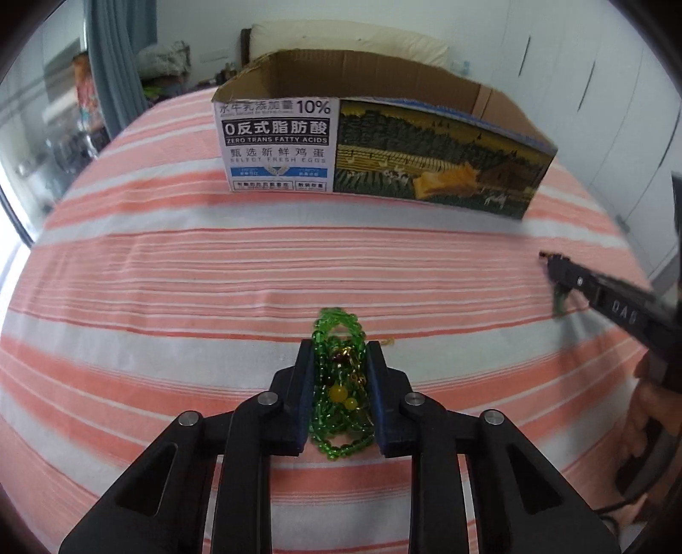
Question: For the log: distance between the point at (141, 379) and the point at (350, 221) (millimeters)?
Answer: 171 millimeters

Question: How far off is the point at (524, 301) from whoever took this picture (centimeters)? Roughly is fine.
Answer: 16 centimeters

